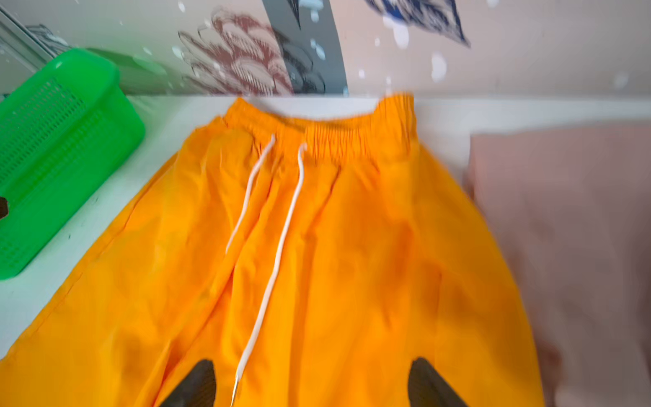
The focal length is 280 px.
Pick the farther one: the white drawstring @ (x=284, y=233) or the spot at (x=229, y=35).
the spot at (x=229, y=35)
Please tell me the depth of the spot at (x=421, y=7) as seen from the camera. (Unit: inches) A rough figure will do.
11 inches
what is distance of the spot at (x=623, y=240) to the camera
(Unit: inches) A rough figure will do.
8 inches
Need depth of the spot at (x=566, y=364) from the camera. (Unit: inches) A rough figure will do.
6 inches
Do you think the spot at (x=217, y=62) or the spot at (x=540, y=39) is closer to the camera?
the spot at (x=540, y=39)
